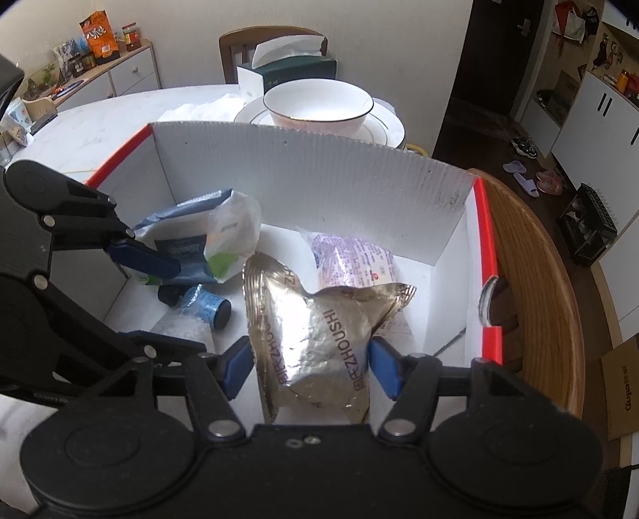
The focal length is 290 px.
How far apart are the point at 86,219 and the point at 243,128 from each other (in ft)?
0.438

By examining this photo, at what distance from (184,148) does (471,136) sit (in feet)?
7.583

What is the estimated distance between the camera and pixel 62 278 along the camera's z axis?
0.159m

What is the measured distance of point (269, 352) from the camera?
12.8 centimetres

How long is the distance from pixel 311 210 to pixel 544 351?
0.267 m

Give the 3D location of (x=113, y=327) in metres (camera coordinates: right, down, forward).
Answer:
(-0.180, 0.058, 0.211)

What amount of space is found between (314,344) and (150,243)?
145mm

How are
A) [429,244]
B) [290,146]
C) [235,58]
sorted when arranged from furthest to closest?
[235,58] > [429,244] > [290,146]

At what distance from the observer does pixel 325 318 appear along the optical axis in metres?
0.134

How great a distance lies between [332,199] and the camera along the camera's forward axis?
0.240 metres

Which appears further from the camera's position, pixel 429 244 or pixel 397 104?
pixel 397 104

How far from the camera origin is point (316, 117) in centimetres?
31.1

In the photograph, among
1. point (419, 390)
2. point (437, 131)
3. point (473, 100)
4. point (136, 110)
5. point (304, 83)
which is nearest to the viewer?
point (419, 390)

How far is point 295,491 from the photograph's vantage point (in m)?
0.039

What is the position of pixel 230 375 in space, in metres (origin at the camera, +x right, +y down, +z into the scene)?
(-0.031, 0.041, 0.097)

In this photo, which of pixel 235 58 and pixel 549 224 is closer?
pixel 235 58

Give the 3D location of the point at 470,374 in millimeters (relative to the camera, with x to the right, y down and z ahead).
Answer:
(47, 35, 79)

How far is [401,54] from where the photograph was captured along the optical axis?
0.917 m

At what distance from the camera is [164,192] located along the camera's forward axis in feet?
0.888

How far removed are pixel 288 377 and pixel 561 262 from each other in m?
0.297

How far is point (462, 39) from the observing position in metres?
0.795

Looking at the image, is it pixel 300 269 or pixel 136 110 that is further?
pixel 136 110

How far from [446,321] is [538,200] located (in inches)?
78.72
